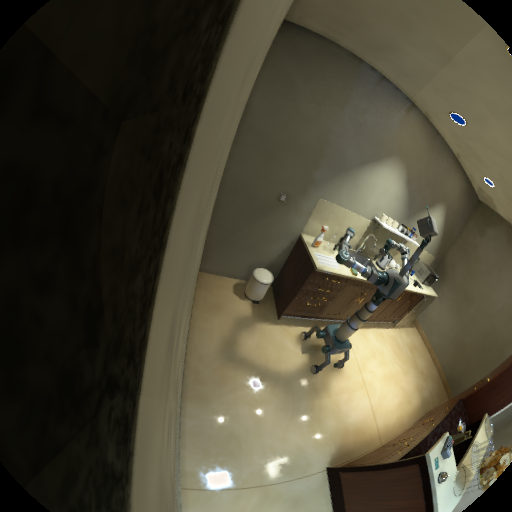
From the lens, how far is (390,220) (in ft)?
6.690

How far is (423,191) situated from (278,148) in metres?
2.121

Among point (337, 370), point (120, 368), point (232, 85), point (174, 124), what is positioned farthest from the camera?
point (337, 370)

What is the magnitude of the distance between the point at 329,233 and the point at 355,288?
2.385 feet

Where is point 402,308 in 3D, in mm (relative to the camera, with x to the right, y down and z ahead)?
(2453, 879, 2603)

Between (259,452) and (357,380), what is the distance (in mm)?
1472

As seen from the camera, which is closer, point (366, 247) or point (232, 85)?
point (232, 85)

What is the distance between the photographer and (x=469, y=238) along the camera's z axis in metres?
2.232

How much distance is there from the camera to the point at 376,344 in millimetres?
2451

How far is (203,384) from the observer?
143.3 cm

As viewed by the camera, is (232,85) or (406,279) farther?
(406,279)

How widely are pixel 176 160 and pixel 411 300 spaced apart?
3607mm

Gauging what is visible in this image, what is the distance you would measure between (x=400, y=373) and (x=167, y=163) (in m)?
3.550

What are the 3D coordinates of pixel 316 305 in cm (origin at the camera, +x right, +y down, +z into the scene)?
(68.3, 55.9, 211.9)

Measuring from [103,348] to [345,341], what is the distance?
2152 mm

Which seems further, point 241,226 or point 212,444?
point 241,226

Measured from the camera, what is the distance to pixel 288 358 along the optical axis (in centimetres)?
192.1

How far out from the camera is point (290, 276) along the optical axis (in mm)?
2266

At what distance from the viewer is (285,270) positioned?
2.435 metres

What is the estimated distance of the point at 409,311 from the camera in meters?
2.697

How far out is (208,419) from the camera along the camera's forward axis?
1.193 m

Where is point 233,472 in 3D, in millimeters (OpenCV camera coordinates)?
(-174, 1673, 858)

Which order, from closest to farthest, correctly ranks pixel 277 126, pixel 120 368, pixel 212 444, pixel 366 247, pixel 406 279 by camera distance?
1. pixel 120 368
2. pixel 212 444
3. pixel 406 279
4. pixel 277 126
5. pixel 366 247
